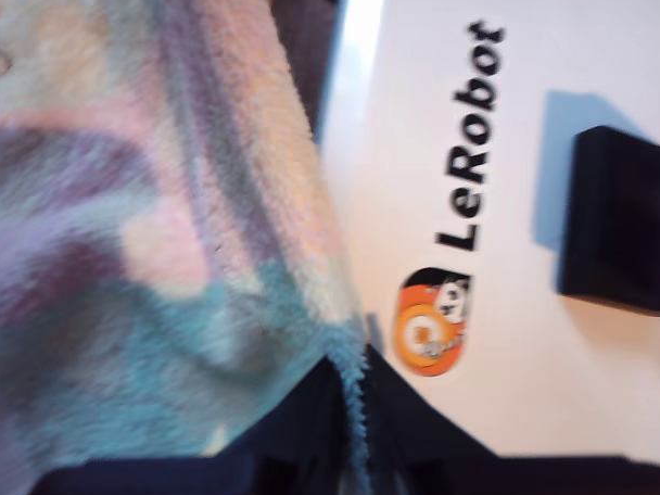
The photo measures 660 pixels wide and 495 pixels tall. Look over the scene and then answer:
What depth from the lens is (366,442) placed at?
4.52 inches

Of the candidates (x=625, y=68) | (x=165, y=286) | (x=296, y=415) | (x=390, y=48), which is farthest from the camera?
(x=625, y=68)

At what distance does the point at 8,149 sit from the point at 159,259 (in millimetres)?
68

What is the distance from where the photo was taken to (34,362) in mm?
174

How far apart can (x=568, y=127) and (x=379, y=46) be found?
0.105 metres

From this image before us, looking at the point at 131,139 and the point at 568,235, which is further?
the point at 568,235

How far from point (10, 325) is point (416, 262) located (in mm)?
156

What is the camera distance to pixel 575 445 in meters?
0.227

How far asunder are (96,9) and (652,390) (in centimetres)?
30.6

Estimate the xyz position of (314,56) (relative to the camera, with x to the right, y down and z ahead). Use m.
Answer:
(-0.007, -0.082, 0.214)

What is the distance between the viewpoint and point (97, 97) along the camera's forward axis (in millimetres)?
194

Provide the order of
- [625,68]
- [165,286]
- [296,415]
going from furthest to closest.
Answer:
[625,68] → [165,286] → [296,415]

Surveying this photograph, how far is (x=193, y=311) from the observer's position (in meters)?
0.181

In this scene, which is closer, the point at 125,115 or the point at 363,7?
the point at 125,115

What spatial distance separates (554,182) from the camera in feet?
0.783

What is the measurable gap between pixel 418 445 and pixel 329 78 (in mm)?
171

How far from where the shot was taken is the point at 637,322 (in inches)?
9.62

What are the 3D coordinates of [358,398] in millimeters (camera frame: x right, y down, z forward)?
(7, 36, 116)

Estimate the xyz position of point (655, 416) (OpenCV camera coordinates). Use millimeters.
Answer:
(161, 84, 241)

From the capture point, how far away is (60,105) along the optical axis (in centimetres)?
19.1

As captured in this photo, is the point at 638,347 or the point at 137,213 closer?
the point at 137,213

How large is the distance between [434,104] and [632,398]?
172 mm

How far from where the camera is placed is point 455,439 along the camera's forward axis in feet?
0.273
